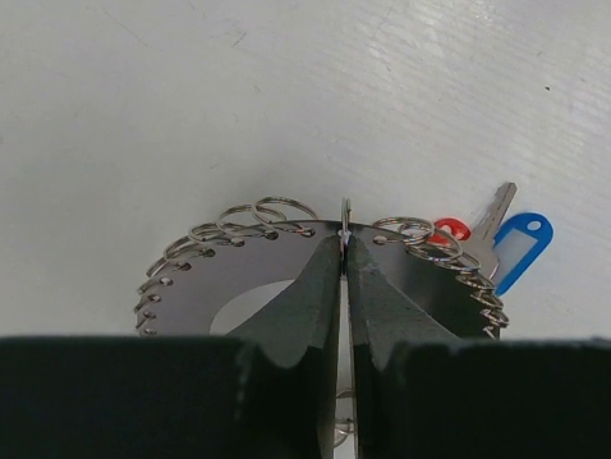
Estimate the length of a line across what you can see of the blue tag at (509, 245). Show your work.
Real size ≈ 2.1 cm
Opposite edges: (497, 234), (531, 264)
Size in pixels = √((531 - 497)² + (264 - 234)²) = 45 px
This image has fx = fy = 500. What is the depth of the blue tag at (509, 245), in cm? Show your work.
Distance = focal length · real size / size in pixels = 500 · 2.1 / 45 = 23.3 cm
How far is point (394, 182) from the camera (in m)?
0.229
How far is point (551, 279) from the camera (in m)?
0.236
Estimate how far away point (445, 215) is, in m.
0.231
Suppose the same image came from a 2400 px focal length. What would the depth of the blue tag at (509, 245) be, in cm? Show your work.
Distance = focal length · real size / size in pixels = 2400 · 2.1 / 45 = 112.0 cm
